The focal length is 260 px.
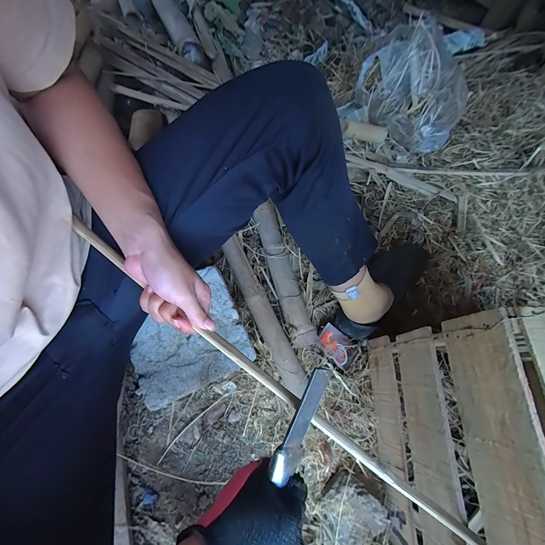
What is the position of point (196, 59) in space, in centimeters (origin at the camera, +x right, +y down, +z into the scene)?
(-22.9, -64.4, 77.9)

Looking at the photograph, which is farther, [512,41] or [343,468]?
[512,41]

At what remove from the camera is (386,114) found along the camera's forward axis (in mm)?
762

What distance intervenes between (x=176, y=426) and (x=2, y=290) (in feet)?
1.271

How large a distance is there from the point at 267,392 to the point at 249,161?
1.431 feet

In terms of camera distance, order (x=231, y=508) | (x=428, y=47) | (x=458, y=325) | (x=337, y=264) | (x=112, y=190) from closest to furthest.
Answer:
(x=231, y=508)
(x=112, y=190)
(x=458, y=325)
(x=337, y=264)
(x=428, y=47)

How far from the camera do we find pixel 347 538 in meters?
0.434

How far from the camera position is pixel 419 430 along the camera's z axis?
387 mm

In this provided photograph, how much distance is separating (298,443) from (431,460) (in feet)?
0.708

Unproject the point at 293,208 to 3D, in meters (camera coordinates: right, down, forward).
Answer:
(0.032, -0.100, 0.406)

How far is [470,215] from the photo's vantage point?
686mm

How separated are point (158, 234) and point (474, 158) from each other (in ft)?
2.947

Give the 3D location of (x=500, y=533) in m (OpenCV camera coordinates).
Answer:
(0.227, 0.260, 0.256)

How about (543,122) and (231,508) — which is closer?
(231,508)

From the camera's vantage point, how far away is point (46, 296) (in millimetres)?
278

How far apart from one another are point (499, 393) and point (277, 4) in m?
1.447

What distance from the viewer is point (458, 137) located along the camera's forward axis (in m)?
0.784

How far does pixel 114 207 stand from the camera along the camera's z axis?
0.285m

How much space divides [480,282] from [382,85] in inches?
23.25

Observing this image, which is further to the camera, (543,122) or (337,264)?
(543,122)

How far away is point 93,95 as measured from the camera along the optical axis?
0.993 ft

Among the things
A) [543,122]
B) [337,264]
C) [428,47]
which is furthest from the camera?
[543,122]

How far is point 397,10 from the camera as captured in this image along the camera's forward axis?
1.231m
